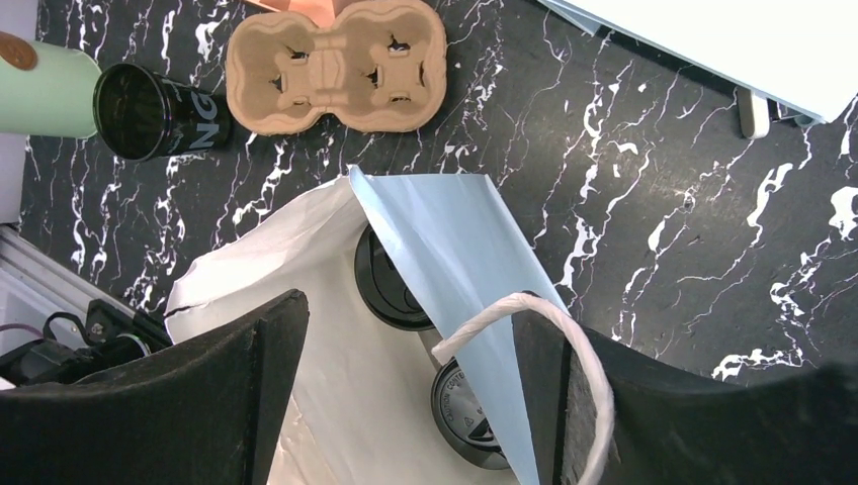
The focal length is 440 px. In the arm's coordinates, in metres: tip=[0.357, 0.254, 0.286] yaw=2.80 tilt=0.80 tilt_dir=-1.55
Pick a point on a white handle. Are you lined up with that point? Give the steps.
White handle: pixel (519, 302)
Where the gripper would land if lowered straight down: (414, 294)
Error right in the image ≈ 0.038 m
Error up in the image ≈ 0.003 m
Image right, in the arm's axes = (cos(yaw), sin(yaw)) = (cos(2.80), sin(2.80)) = (-0.942, 0.335)
Image up, in the arm's axes = (-sin(yaw), cos(yaw)) = (-0.335, -0.942)
Move = error right × image right + error up × image up = 0.038 × (-0.942, 0.335) + 0.003 × (-0.335, -0.942) = (-0.037, 0.010) m
Target = tip + move = (0.357, 0.254) + (-0.037, 0.010) = (0.320, 0.264) m
Length of the move = √((-0.037)² + 0.010²) = 0.038 m
Lined up (within 0.02 m)? 0.038 ≥ 0.02, so no
